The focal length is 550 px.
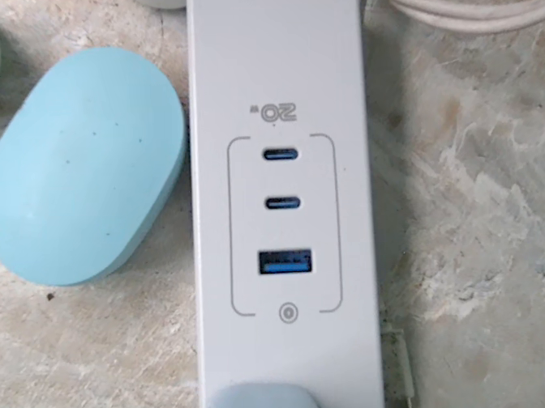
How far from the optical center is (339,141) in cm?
13.1

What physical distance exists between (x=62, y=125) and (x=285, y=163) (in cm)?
5.5

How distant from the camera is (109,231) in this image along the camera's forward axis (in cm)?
13.0

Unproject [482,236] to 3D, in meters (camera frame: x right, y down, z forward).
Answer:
(0.062, 0.009, 0.166)

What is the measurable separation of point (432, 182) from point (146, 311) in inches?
3.58

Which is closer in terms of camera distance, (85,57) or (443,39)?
(85,57)

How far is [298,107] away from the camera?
13.1cm

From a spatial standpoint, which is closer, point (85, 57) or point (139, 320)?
point (85, 57)

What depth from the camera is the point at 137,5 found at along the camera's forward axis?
162 millimetres

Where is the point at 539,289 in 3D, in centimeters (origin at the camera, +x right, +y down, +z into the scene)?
(7.8, 2.3, 16.6)

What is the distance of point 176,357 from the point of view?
15.3cm

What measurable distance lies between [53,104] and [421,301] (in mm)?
113

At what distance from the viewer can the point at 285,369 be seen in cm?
12.5

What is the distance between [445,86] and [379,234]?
4.7 cm

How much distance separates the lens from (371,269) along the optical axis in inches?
5.09

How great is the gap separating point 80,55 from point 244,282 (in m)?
0.066

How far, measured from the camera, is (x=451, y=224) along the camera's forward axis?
165 millimetres

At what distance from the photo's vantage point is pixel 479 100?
169 millimetres

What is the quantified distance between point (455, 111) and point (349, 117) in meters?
0.052

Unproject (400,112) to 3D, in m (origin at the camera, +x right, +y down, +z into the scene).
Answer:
(0.038, -0.026, 0.166)
